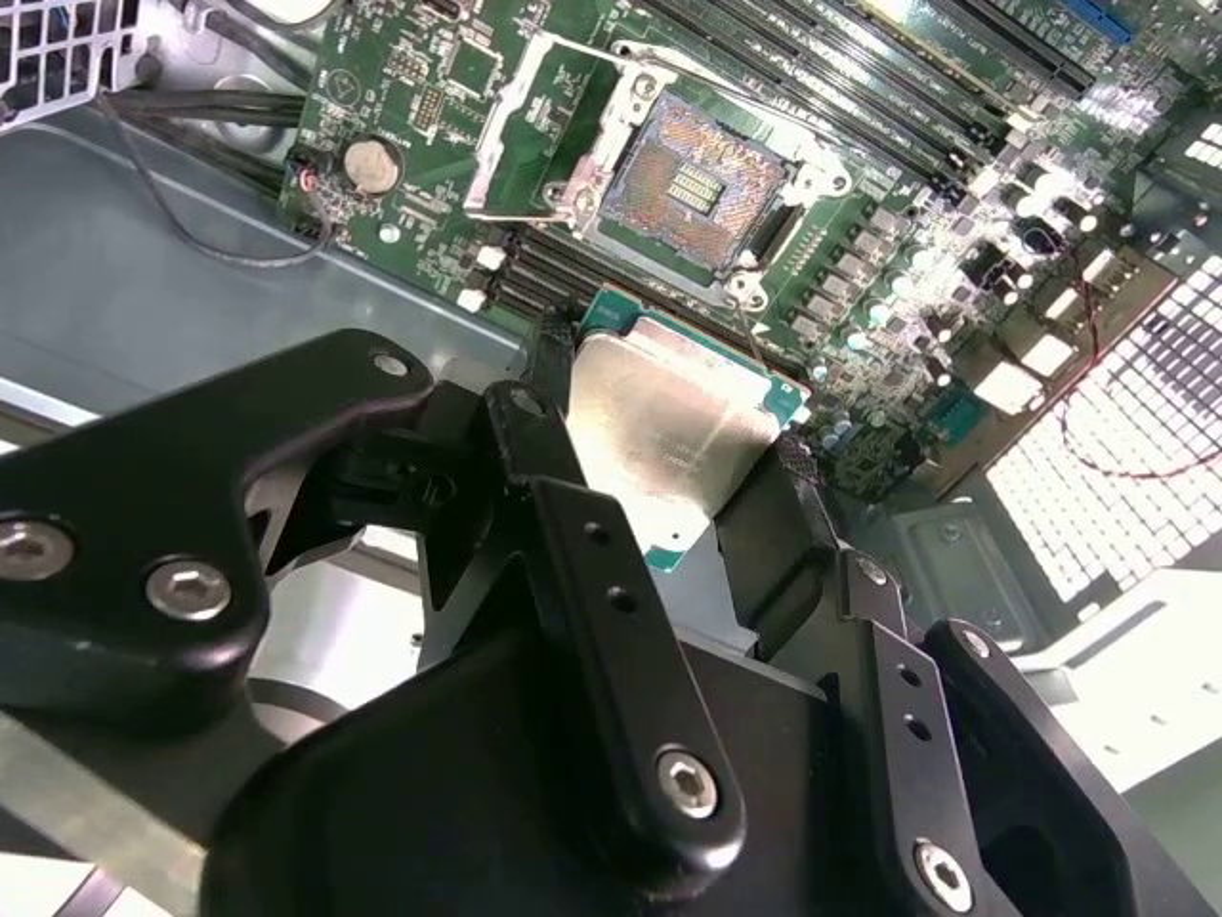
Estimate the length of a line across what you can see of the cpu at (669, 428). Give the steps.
True size ≈ 4.2 cm
Edges: (577, 350), (735, 485)
Size in the image = √((735 − 577)² + (485 − 350)²) = 208 px
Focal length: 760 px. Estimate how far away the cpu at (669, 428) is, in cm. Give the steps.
Depth = focal length × true size ÷ size in the image = 760 × 4.2 ÷ 208 = 15.3 cm
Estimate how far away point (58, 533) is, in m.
0.06
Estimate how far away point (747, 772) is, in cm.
7.7
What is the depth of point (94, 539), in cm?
6.3
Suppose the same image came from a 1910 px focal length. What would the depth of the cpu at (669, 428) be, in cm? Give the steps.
Depth = focal length × true size ÷ size in the image = 1910 × 4.2 ÷ 208 = 38.6 cm
